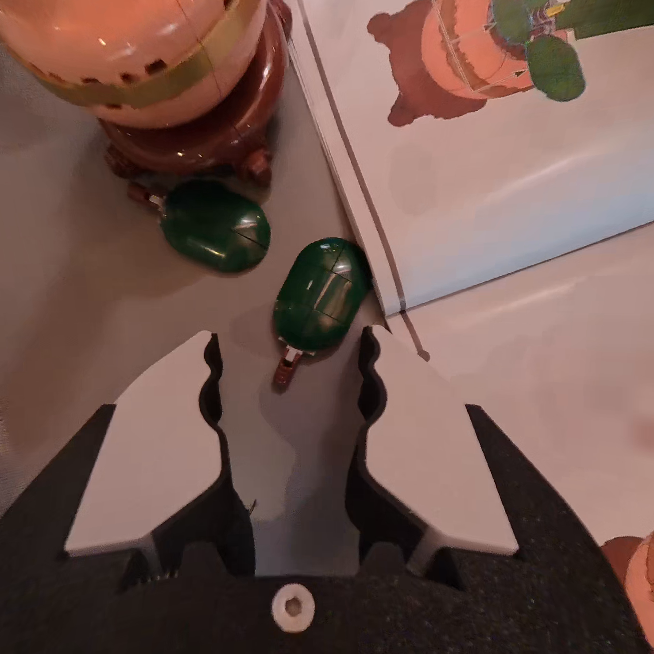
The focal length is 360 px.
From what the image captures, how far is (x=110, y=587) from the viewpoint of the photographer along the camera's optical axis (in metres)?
0.048

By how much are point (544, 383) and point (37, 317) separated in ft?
0.726

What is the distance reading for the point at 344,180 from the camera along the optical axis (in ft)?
0.506

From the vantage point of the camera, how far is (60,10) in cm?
9.0

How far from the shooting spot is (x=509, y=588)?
0.177ft

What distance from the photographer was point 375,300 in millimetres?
153

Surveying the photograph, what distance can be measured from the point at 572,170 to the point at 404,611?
158 millimetres

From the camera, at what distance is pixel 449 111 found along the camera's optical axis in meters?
0.155

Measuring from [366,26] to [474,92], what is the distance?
0.054 metres

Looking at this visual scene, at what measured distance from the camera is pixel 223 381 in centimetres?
15.0

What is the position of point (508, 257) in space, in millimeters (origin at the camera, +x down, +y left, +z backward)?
(-25, -68, -147)

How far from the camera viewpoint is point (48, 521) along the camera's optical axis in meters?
0.056

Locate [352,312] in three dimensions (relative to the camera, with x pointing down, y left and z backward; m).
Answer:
(-0.004, -0.009, -0.146)

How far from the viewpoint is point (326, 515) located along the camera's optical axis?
0.464ft

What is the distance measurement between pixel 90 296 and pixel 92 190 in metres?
0.049

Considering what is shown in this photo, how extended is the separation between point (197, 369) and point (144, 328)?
73 mm

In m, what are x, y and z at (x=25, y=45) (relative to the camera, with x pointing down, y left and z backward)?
(-0.072, 0.079, -0.093)
